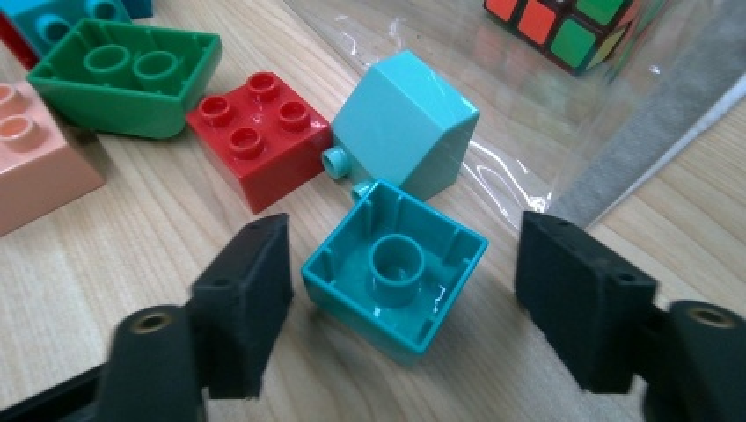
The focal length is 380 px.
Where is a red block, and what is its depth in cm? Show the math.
Pixel: (263, 132)
Edges: (234, 89), (298, 186)
Size in the image = √((298 - 234)² + (186 - 89)²) = 116 px
Real size ≈ 3.6 cm
Distance = focal length · real size / size in the image = 380 · 3.6 / 116 = 11.8 cm
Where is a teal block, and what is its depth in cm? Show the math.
Pixel: (396, 241)
Edges: (352, 328), (427, 204)
Size in the image = √((427 - 352)² + (328 - 204)²) = 145 px
Real size ≈ 3.6 cm
Distance = focal length · real size / size in the image = 380 · 3.6 / 145 = 9.4 cm
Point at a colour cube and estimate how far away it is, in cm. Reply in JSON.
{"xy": [576, 30], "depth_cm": 14.8}
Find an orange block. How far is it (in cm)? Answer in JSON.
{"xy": [48, 174], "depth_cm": 10.9}
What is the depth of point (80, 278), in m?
0.106
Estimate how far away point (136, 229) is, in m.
0.114
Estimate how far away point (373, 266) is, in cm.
9.0
